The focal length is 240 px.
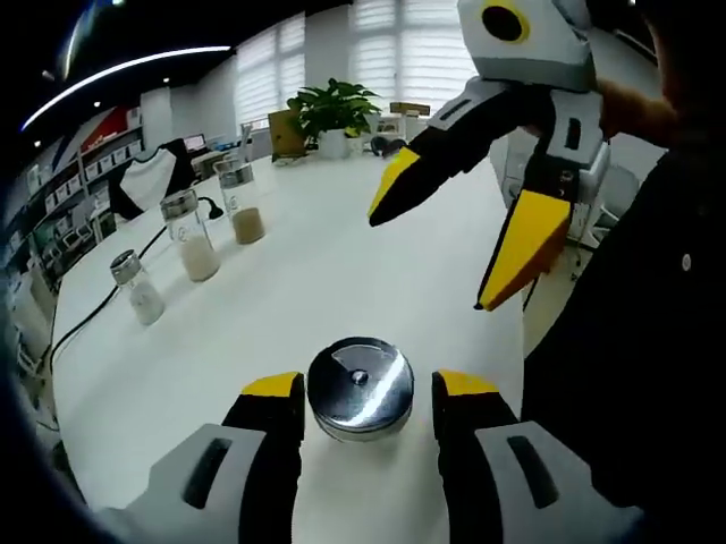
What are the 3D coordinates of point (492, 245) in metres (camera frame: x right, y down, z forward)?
(0.189, -0.038, 0.336)

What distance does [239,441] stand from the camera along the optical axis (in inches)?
1.81

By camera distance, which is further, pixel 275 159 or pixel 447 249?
pixel 275 159

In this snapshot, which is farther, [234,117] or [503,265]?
[234,117]

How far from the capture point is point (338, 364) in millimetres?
91

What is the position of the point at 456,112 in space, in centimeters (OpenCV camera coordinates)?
(5.0, -9.2, 11.1)

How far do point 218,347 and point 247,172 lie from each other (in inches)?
9.82

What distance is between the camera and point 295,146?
0.944m

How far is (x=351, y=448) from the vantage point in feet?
0.415

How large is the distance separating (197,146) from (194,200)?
3.195 m

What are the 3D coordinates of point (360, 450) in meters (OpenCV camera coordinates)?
(-0.007, 0.120, 0.126)

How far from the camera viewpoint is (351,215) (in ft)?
1.379

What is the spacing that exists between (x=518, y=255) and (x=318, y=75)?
3.204 metres

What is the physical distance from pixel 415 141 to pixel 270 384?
146 mm

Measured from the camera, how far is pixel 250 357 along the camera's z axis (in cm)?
18.3

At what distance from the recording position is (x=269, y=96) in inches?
99.93

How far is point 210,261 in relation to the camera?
0.897 feet

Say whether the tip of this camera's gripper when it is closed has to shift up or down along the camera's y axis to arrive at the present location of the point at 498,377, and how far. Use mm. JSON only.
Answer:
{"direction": "down", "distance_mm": 40}

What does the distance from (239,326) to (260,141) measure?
105.40 inches

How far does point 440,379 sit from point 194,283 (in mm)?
323

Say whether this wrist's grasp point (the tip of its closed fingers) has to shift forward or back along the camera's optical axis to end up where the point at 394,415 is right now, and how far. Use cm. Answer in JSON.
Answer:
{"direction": "back", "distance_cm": 5.0}

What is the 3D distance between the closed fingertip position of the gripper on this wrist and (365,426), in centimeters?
5.4

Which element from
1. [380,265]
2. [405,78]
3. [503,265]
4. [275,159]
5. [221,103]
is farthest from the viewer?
[221,103]

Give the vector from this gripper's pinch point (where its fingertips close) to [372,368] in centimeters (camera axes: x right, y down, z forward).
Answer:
(0.3, -1.1, -3.6)

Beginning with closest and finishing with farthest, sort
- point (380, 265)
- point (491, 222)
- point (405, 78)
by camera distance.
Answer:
point (380, 265)
point (491, 222)
point (405, 78)

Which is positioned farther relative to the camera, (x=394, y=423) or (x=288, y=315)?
(x=288, y=315)

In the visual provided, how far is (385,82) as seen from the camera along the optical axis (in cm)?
193.7
